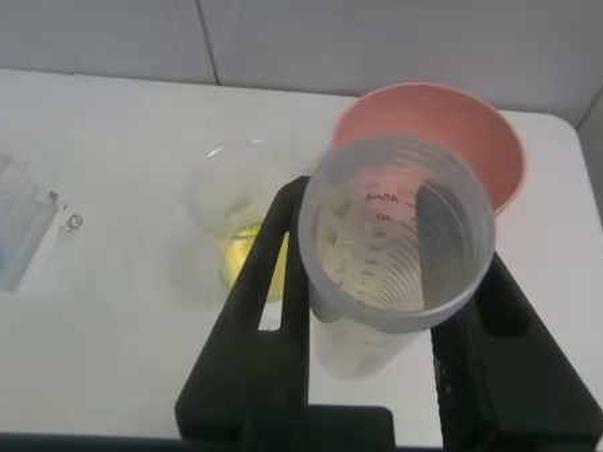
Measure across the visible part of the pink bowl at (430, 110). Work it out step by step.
True size ~ 14.4 cm
Edges: (356, 101), (524, 171)
Apparent size = sqrt((524 - 356)**2 + (171 - 101)**2) = 182 px
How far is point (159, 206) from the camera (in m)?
0.394
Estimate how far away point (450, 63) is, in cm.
42.9
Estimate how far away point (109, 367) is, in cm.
31.4
